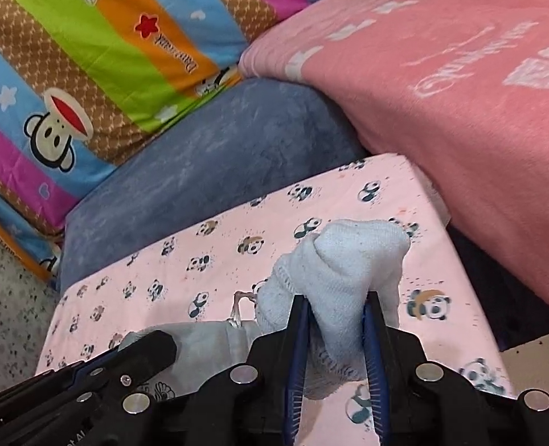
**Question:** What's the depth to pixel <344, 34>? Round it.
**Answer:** About 0.67 m from the camera.

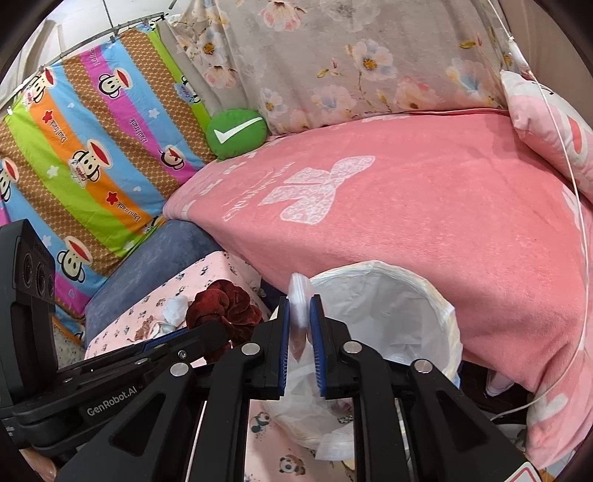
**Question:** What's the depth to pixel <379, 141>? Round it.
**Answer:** About 0.57 m from the camera.

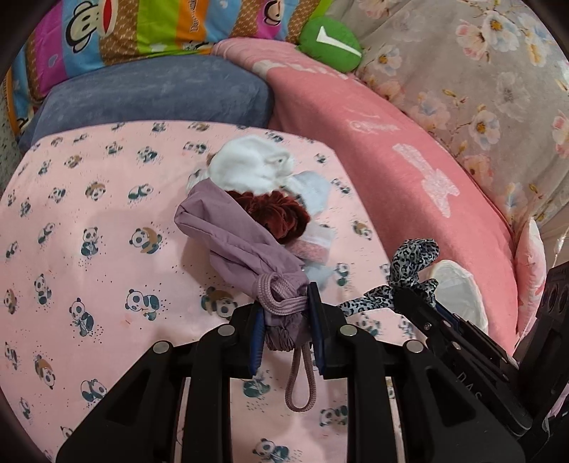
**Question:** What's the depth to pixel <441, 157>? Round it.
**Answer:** About 0.65 m from the camera.

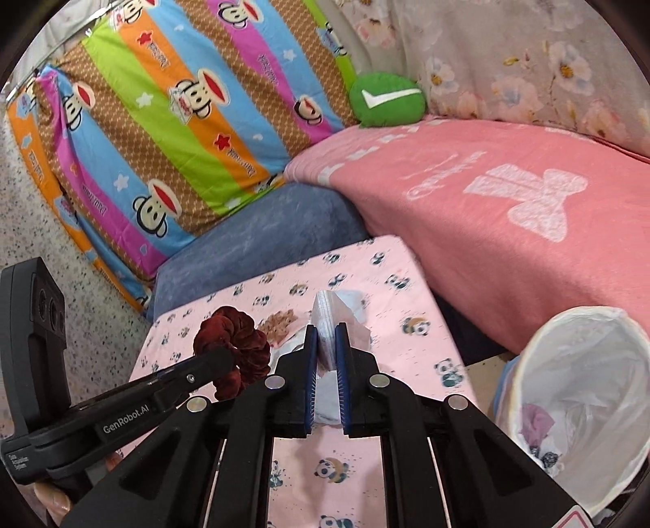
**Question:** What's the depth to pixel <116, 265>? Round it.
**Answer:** About 0.73 m from the camera.

